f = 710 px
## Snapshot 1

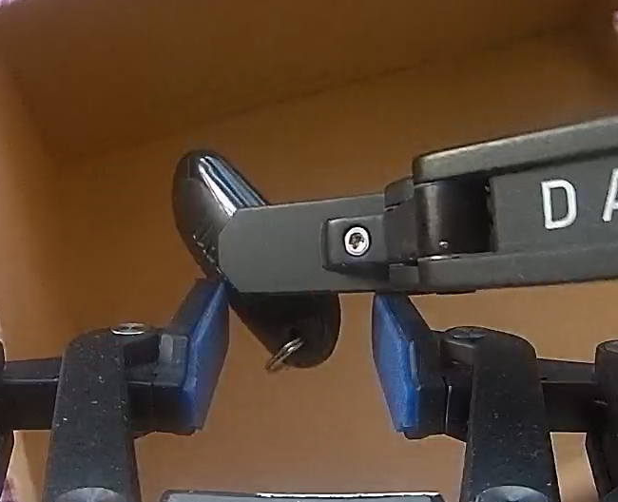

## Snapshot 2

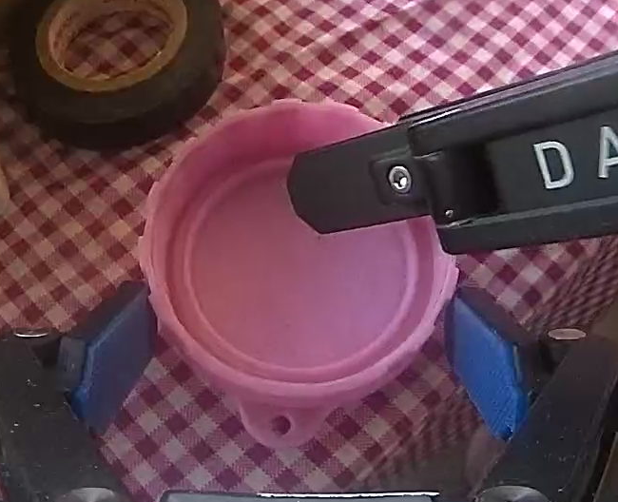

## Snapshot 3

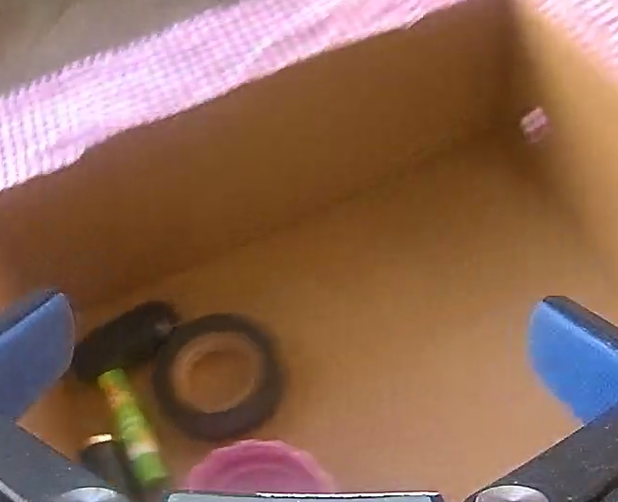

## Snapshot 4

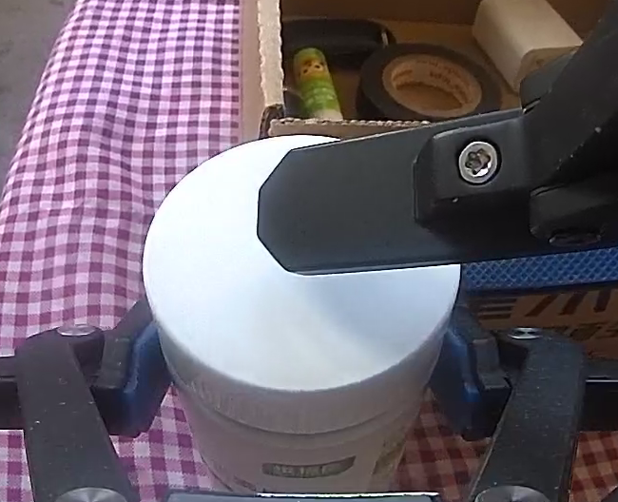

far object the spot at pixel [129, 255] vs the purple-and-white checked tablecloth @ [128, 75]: purple-and-white checked tablecloth @ [128, 75]
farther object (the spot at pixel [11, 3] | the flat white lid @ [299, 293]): spot at pixel [11, 3]
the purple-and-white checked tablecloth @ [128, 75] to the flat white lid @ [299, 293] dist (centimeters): 23.5
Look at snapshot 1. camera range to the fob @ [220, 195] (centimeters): 14.3
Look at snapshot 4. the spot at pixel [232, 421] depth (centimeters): 10.8
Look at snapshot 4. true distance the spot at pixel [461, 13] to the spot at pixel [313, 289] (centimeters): 28.7
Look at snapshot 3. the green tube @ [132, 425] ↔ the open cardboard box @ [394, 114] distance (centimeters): 20.2
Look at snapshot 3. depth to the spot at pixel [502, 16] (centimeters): 34.0
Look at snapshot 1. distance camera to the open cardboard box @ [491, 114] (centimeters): 30.2
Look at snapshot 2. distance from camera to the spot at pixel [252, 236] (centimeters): 14.7
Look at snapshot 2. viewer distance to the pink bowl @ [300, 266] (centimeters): 14.5
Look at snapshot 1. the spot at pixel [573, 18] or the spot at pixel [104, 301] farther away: spot at pixel [573, 18]
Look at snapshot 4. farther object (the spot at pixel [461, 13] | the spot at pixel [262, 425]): spot at pixel [461, 13]
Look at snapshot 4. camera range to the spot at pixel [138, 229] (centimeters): 25.7
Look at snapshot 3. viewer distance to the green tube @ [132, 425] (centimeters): 32.4
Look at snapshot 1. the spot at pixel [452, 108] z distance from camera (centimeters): 30.2
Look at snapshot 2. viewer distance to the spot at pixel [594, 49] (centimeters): 19.8
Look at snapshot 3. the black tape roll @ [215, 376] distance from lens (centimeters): 34.1
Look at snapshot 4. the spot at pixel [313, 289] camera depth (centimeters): 10.4
